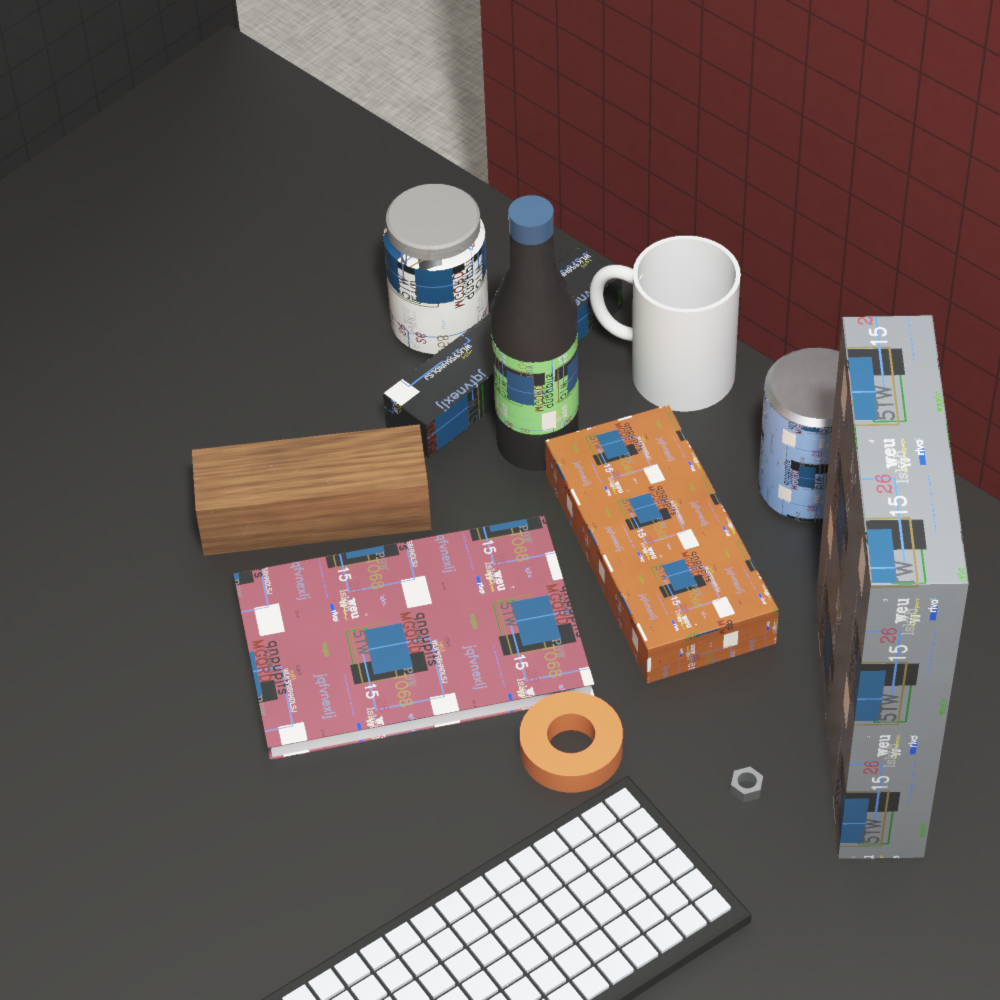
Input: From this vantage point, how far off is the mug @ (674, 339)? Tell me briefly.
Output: I'd estimate 1.95 metres.
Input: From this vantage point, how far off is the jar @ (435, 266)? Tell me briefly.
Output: I'd estimate 1.98 metres.
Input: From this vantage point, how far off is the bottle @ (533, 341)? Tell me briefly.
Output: I'd estimate 1.87 metres.
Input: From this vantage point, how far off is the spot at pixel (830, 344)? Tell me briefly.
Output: I'd estimate 2.54 metres.
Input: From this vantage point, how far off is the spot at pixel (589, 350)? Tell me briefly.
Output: I'd estimate 2.05 metres.
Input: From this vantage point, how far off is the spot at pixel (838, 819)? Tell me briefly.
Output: I'd estimate 1.75 metres.
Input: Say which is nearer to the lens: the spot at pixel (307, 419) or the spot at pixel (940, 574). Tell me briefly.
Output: the spot at pixel (940, 574)
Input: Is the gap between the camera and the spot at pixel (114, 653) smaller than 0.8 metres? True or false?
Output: false
